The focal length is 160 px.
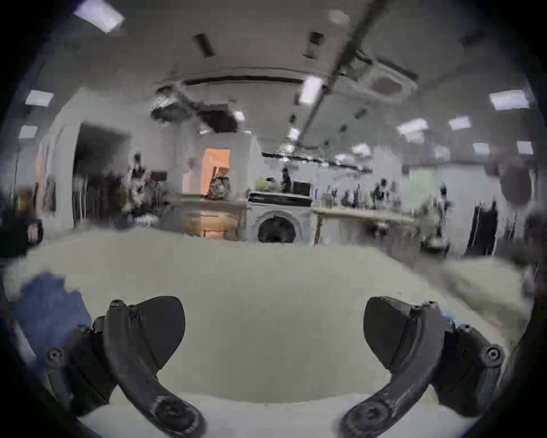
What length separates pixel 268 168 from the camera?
8.07 metres

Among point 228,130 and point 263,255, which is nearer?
point 263,255

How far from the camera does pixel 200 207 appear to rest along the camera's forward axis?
155.9cm

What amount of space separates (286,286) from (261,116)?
8.53 m

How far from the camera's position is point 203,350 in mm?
249

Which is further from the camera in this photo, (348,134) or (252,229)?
(348,134)

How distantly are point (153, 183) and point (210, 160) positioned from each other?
2.61m

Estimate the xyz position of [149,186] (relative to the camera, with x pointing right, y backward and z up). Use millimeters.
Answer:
(-4194, -4380, 1118)

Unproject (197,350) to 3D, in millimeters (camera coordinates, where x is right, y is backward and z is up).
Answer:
(-162, -246, -279)

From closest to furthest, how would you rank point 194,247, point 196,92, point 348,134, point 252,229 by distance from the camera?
point 194,247 < point 252,229 < point 196,92 < point 348,134

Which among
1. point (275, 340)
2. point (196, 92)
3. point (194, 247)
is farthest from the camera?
point (196, 92)

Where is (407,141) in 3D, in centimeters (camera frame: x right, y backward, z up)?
(588.3, -493.9, 338.0)

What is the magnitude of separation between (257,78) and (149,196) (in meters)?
4.92

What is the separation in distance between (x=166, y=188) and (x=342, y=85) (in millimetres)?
7432

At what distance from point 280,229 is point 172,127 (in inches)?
257.95

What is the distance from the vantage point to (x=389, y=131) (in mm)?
5025

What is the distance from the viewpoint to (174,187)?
17.285ft

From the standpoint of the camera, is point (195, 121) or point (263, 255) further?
point (195, 121)

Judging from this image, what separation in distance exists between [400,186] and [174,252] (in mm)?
7486

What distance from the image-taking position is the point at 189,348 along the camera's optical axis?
24.3cm

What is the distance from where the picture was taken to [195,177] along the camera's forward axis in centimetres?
629.3

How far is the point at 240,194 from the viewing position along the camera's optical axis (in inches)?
252.70

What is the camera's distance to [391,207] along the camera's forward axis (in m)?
3.57
